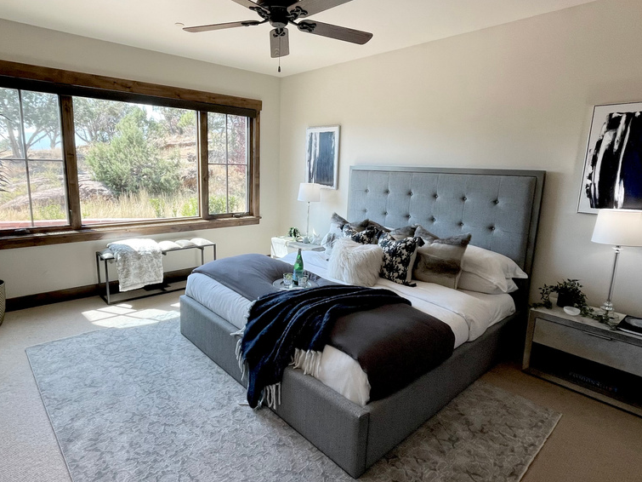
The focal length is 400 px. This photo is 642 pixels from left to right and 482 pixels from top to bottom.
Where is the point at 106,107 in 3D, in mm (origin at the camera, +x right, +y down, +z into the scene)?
(-2309, -1422, 4284)

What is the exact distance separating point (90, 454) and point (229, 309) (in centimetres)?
118

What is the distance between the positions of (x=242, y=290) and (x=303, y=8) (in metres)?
1.82

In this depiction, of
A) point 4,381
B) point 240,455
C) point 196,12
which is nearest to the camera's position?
point 240,455

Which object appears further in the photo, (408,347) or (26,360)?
(26,360)

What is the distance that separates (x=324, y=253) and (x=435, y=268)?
3.97 ft

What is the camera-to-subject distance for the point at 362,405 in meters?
1.98

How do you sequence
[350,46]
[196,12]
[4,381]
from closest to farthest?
[4,381], [196,12], [350,46]

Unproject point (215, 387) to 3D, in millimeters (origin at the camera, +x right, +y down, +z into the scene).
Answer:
(-733, 1011, 2702)

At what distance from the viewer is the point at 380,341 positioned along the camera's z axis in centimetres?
213

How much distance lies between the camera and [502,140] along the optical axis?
11.8 ft

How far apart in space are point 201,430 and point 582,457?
2.13m

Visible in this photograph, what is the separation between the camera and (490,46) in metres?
3.59

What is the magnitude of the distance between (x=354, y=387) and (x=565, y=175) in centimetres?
243

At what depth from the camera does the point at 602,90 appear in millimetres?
3048

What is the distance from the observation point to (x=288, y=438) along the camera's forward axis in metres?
2.24

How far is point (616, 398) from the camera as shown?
9.15 ft

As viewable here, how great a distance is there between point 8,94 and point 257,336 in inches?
134

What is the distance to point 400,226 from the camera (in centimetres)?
416

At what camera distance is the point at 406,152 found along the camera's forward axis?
4.28 m

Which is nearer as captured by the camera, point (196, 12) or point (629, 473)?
point (629, 473)

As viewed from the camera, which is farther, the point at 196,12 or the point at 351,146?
the point at 351,146

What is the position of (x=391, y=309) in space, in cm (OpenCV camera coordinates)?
(43, 43, 254)
